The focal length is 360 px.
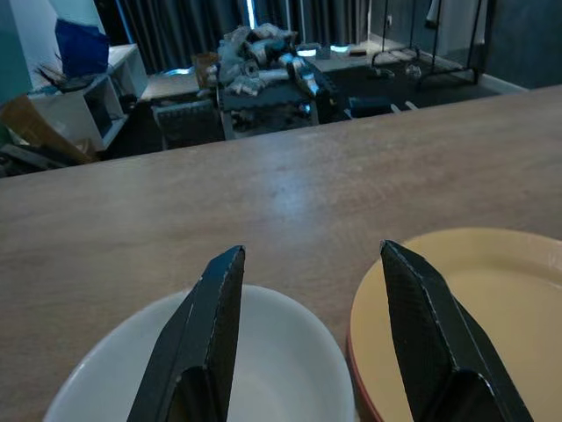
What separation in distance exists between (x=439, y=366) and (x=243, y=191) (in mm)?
339

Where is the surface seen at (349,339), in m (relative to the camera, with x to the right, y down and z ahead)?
(0.038, 0.074, 0.209)

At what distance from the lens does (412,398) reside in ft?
0.273

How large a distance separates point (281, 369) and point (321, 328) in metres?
0.032

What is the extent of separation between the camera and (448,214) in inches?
12.68

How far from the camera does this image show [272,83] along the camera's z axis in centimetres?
174.4

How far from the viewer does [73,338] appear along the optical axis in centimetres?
26.1

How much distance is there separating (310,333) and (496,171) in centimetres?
28.5

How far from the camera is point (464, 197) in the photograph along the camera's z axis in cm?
34.2

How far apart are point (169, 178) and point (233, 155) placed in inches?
3.41

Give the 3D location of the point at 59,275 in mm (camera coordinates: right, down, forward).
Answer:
(-199, 57, 321)

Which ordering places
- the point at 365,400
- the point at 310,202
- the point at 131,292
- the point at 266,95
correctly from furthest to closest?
the point at 266,95 > the point at 310,202 > the point at 131,292 > the point at 365,400

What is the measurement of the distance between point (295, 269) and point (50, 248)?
0.250 metres

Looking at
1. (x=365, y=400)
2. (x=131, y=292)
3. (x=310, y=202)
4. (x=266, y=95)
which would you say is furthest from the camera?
(x=266, y=95)

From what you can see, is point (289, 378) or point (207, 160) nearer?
point (289, 378)

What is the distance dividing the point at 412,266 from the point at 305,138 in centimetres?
42.1

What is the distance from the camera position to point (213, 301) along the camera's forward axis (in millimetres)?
79

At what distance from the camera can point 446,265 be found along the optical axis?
0.266m

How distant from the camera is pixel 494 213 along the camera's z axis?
0.316 m

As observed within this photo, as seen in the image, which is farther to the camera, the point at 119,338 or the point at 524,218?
the point at 524,218

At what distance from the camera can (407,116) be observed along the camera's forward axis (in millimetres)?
509

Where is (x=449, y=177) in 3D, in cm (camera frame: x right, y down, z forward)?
(17.3, -3.6, 37.3)

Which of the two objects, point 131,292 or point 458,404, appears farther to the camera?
point 131,292
